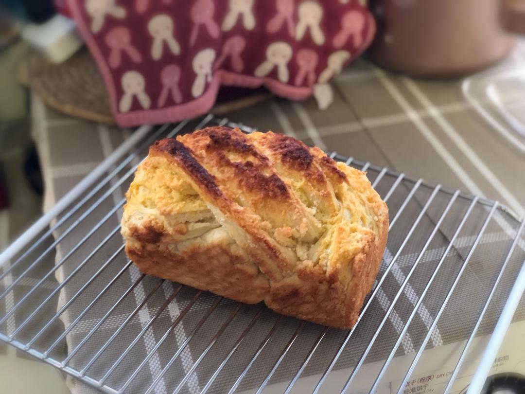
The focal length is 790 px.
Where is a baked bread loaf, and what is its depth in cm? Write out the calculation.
Position in the image: (258, 223)
Opposite edges: (130, 188), (380, 257)
Size in pixels = √((380 - 130)² + (257 - 188)²) = 259 px
Real size ≈ 17.8 cm
Distance from the camera = focal length · real size / size in pixels = 790 · 17.8 / 259 = 54.3 cm
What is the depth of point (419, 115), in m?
0.77
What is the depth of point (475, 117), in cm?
76.7
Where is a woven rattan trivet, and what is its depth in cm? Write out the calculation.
Position in the image: (92, 92)
Opposite edges: (20, 79), (266, 98)
Size in pixels = √((266 - 20)² + (98 - 79)²) = 247 px
Real size ≈ 24.1 cm
Distance from the camera = focal length · real size / size in pixels = 790 · 24.1 / 247 = 77.1 cm
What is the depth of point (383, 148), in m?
0.72
